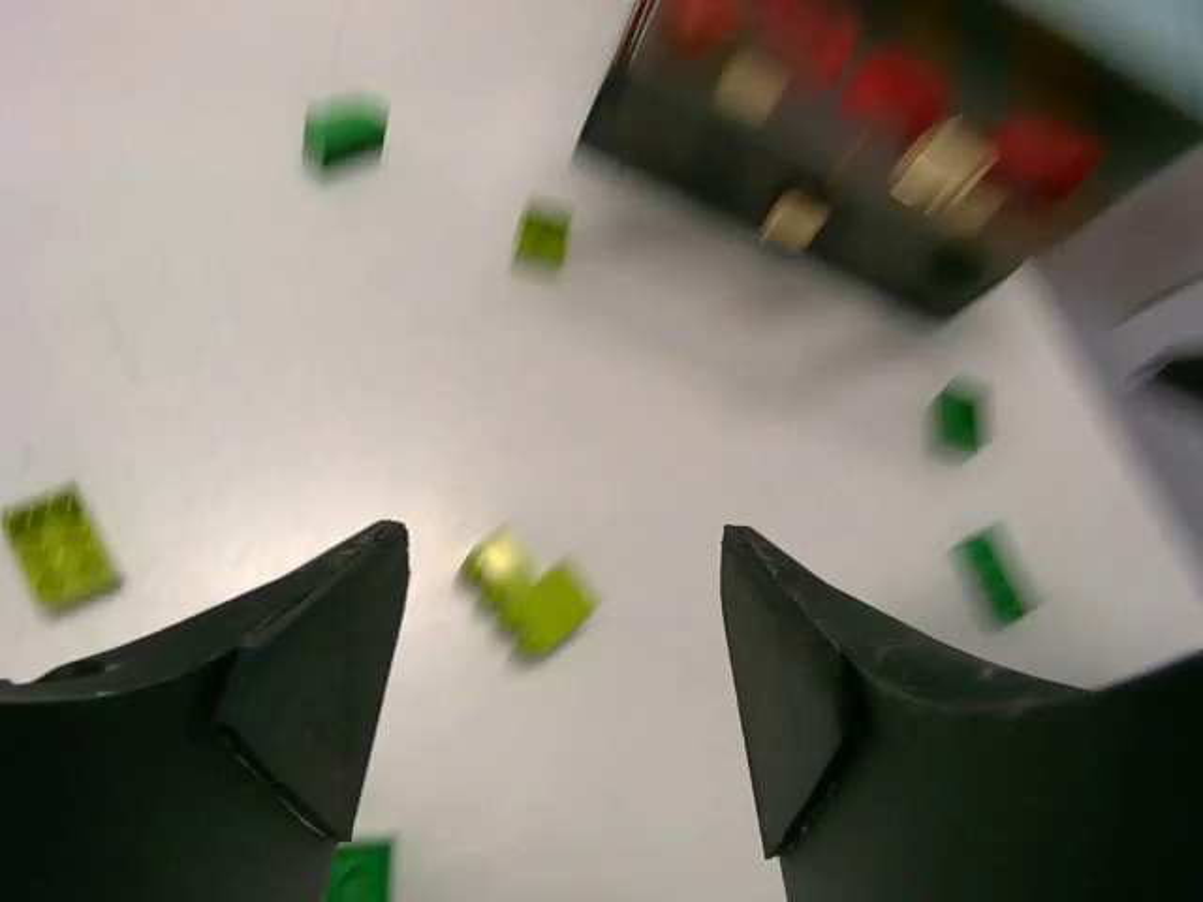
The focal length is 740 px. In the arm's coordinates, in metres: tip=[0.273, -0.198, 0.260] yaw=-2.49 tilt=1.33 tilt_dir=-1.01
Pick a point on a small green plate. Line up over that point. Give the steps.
Small green plate: at (51, 534)
Going straight down, the gripper lands at: (400, 688)
Error right in the image ≈ -0.163 m
Error up in the image ≈ 0.055 m
Image right, in the arm's axes = (cos(yaw), sin(yaw)) = (cos(-2.49), sin(-2.49)) = (-0.795, -0.606)
Image up, in the arm's axes = (-sin(yaw), cos(yaw)) = (0.606, -0.795)
Move = error right * image right + error up * image up = -0.163 * (-0.795, -0.606) + 0.055 * (0.606, -0.795) = (0.163, 0.055) m
Target = tip + move = (0.273, -0.198) + (0.163, 0.055) = (0.436, -0.143) m
Distance to move = sqrt(0.163^2 + 0.055^2) = 0.172 m
Lined up already (within 0.02 m)? 0.172 >= 0.02, so no
